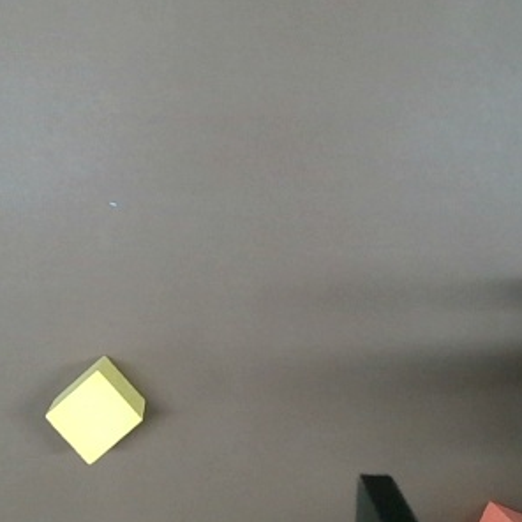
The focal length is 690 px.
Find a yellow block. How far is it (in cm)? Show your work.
Position in the image: (97, 410)
Edges: (72, 383), (121, 437)
Span in the image = √((121 - 72)² + (437 - 383)²) = 73 px
Actual span ≈ 6.4 cm
Depth = focal length · actual span / span in the image = 690 · 6.4 / 73 = 60.5 cm
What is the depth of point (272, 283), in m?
0.659
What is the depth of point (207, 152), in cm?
64.8
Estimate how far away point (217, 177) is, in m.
0.650
